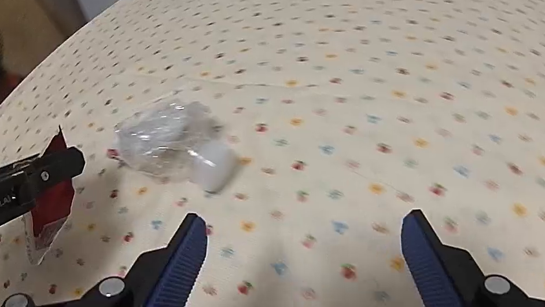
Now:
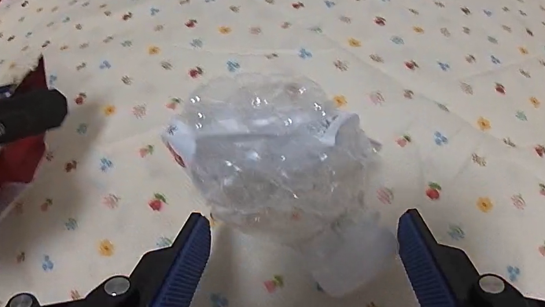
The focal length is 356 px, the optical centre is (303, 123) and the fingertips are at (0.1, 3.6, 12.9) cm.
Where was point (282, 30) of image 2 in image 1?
[162, 85]
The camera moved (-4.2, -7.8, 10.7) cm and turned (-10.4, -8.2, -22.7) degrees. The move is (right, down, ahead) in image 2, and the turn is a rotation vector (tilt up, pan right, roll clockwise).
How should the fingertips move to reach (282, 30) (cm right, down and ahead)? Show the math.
Match in image 1: (162, 85)
Lens distortion: too large to triangulate
Estimated depth ≈ 21.6 cm
Right of the camera = (x - centre x) · depth / focal length = (282 - 303) · 21.6 / 356 = -1.3 cm
Down from the camera = (y - centre y) · depth / focal length = (30 - 123) · 21.6 / 356 = -5.6 cm
Offset = (right, down, depth) - fingertips = (-1.3, -5.6, 21.6) - (0.1, 3.6, 12.9) = (-1.4, -9.2, 8.7) cm
Would closing now pinch that exact spot? no
